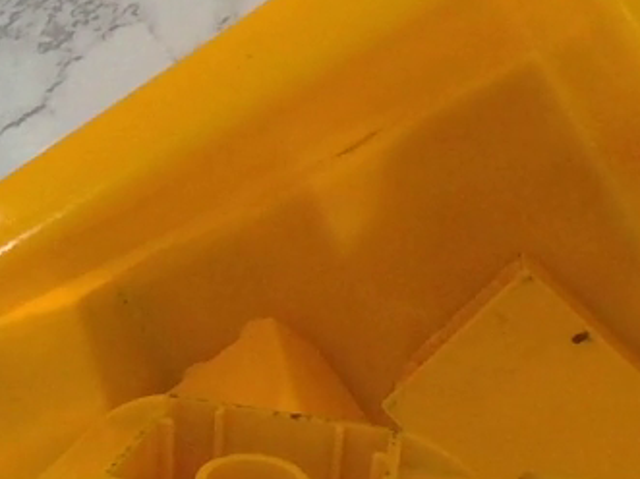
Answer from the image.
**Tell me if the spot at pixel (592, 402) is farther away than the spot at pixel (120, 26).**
nope

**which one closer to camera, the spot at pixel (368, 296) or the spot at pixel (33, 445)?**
The spot at pixel (33, 445) is nearer the lens.

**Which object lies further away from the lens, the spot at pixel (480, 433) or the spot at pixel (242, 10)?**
The spot at pixel (242, 10) is deeper.

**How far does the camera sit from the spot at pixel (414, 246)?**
Somewhere near 15.1cm.

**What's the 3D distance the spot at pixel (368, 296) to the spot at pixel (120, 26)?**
approx 8.2cm

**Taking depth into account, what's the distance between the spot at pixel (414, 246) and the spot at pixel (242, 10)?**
My estimate is 6.2cm.

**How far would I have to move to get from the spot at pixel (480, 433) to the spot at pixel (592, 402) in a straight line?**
Straight line: 1.7cm.

